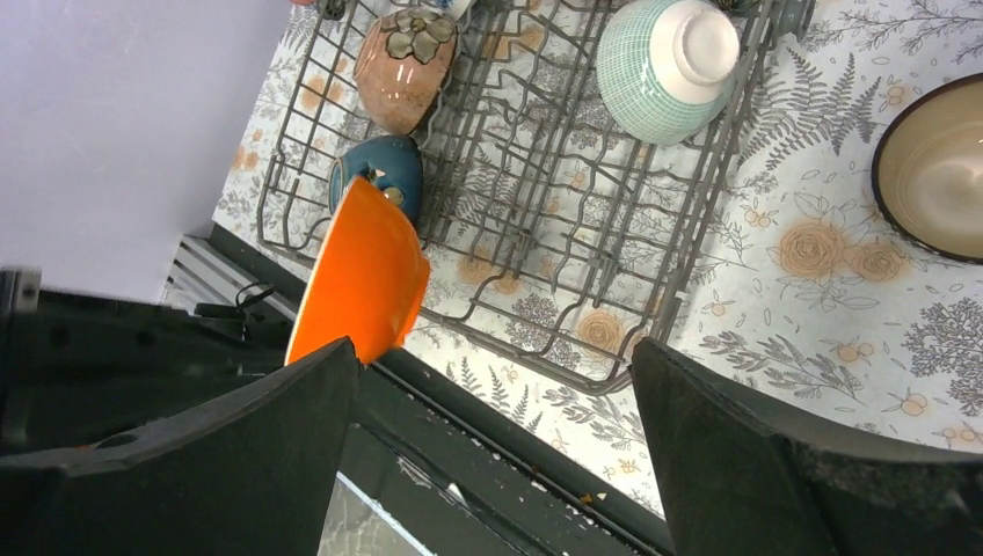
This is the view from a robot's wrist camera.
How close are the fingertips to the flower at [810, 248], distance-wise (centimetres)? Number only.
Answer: 32.1
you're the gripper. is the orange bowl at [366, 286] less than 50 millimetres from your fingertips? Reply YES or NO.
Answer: NO.
